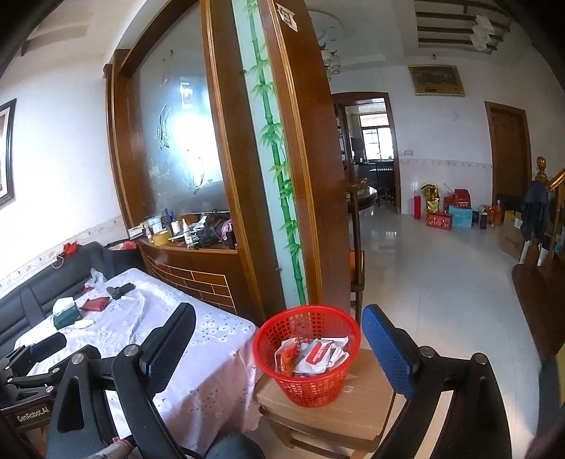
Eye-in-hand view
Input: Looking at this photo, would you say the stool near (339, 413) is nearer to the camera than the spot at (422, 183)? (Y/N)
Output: Y
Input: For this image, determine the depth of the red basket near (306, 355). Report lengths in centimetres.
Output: About 40.2 cm.
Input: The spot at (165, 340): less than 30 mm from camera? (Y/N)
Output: N
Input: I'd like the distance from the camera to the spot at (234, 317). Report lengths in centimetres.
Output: It's roughly 54.1 cm from the lens.
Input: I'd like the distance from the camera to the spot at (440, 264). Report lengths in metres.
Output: Its depth is about 1.885 m.
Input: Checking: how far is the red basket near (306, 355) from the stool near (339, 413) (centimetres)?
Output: The distance is about 17.2 cm.
